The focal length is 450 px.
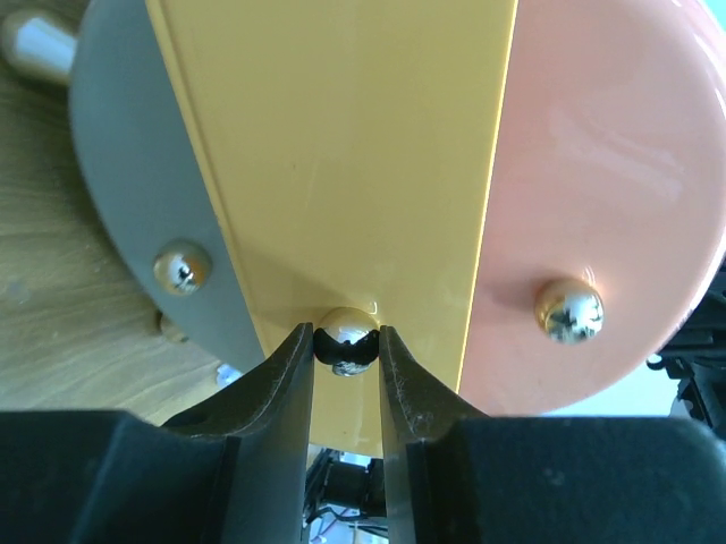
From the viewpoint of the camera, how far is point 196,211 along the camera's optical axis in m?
0.17

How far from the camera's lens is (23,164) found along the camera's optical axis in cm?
17.1

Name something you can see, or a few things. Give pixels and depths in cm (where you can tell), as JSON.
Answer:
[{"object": "grey drawer knob", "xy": [182, 269], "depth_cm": 17.7}, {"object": "orange drawer knob", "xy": [567, 309]}]

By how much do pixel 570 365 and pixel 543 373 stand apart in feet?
0.04

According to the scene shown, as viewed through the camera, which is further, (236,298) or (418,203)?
(236,298)

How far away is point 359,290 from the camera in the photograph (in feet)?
0.45

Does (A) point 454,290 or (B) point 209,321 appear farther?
(B) point 209,321

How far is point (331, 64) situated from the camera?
8.8 centimetres

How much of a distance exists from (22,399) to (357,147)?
0.18 m

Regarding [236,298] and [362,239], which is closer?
[362,239]

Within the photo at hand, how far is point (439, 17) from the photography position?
8.2 cm

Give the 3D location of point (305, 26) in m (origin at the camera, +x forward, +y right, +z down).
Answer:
(0.084, -0.012, -0.048)

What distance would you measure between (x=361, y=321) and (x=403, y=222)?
0.135 feet

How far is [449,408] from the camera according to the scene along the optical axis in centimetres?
7.9

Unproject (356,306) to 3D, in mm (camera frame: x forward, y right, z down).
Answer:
(143, -3, 9)

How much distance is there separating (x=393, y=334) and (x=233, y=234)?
55 millimetres

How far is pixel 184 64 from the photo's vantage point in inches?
3.63

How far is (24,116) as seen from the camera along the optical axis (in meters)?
0.17
